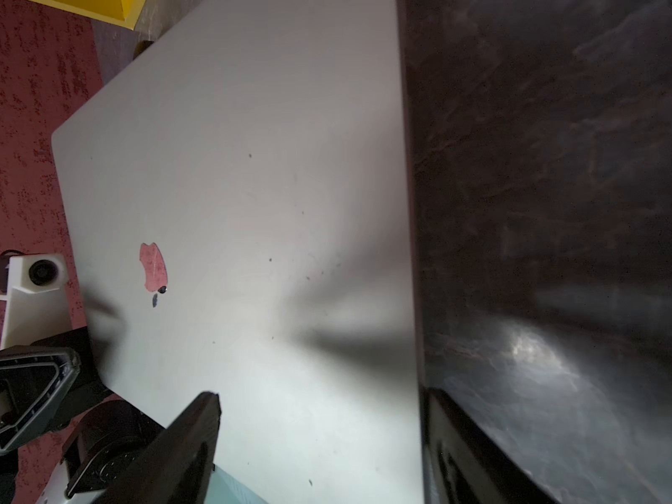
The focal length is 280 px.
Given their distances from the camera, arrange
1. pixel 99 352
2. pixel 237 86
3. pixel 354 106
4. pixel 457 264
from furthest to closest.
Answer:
1. pixel 99 352
2. pixel 457 264
3. pixel 237 86
4. pixel 354 106

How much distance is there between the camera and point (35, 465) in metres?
0.516

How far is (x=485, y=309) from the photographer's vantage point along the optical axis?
0.429 ft

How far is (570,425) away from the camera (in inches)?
4.65

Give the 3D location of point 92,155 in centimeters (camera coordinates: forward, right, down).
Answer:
(19.8, -18.4, -6.8)

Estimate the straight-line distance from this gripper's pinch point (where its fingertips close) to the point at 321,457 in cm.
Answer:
3.7

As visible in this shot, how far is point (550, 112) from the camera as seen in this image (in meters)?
0.105

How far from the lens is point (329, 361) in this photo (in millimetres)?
107

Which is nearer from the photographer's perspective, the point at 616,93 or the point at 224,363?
the point at 616,93

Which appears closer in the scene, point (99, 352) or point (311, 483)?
point (311, 483)

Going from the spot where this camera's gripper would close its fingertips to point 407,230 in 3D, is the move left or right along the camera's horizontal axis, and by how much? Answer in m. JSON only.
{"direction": "right", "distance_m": 0.027}

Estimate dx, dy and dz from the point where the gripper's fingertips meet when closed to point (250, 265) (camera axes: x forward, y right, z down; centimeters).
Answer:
(2.2, -3.0, -4.4)

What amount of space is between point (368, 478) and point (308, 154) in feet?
0.364

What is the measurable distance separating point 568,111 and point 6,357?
0.354 meters

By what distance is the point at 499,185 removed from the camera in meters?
0.118

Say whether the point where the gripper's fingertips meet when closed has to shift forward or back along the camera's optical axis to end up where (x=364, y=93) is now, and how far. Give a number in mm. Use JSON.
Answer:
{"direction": "back", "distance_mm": 18}

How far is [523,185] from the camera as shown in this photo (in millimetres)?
113

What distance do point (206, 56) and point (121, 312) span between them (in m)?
0.187

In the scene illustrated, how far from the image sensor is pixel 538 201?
4.38 inches

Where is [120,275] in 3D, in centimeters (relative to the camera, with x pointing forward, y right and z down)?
(19.8, -16.0, 1.6)

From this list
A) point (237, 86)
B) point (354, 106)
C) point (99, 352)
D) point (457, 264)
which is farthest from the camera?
point (99, 352)

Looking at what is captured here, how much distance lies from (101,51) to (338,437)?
72.4 cm

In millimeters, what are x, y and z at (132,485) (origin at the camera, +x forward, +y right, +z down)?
(58, -43, 46)

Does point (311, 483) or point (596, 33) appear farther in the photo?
point (311, 483)

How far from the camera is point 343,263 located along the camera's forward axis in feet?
0.311

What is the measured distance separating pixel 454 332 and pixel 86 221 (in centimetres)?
28.8

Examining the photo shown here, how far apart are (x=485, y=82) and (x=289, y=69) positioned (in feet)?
0.258
